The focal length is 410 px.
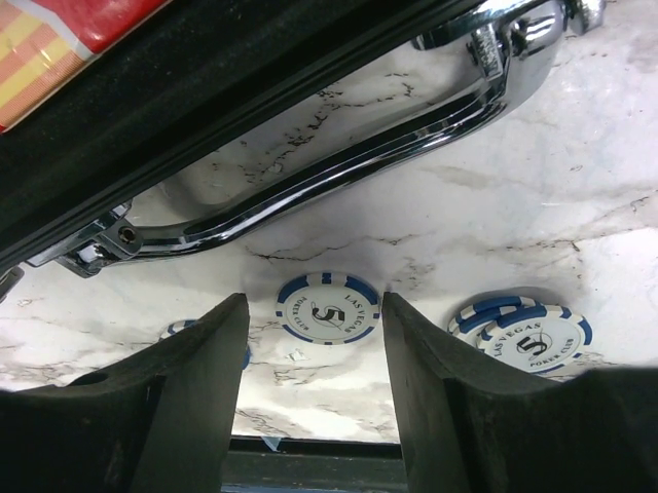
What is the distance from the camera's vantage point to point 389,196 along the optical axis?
0.122 m

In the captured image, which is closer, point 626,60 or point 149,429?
point 149,429

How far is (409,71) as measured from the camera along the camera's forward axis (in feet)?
0.318

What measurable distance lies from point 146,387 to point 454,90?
0.307ft

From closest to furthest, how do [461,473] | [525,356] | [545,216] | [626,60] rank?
[461,473] → [626,60] → [545,216] → [525,356]

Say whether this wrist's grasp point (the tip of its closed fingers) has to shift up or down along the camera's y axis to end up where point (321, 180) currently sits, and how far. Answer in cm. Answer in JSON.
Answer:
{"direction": "up", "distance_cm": 3.8}

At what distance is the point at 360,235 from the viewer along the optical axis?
0.133 m

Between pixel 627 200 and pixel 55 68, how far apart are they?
0.147 m

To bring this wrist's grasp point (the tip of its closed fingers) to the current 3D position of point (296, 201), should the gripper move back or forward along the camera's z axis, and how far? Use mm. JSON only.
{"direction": "back", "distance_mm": 36}

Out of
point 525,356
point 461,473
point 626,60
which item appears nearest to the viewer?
point 461,473

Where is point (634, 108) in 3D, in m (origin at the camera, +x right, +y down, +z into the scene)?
(0.077, -0.036, 0.101)

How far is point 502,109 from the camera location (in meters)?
0.093

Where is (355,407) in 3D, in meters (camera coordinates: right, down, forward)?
(0.012, 0.083, 0.210)

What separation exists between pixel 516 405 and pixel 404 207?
0.283ft

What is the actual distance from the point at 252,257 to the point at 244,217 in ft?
0.084

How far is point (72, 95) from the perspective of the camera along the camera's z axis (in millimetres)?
77

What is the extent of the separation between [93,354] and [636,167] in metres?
0.223

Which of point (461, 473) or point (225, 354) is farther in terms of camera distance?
point (225, 354)

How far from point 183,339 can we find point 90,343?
0.112 m

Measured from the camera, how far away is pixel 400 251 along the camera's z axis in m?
0.137

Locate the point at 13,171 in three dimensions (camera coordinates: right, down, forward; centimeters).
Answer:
(-6.2, -1.5, 7.8)

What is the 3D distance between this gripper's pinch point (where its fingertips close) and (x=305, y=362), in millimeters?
47

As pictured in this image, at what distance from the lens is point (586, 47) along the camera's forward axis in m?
0.092

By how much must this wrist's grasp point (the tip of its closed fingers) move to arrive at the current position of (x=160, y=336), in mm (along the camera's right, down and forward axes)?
(-67, 18, 23)

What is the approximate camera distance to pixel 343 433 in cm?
23.2

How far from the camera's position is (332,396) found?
0.204 meters

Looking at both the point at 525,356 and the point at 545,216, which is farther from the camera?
the point at 525,356
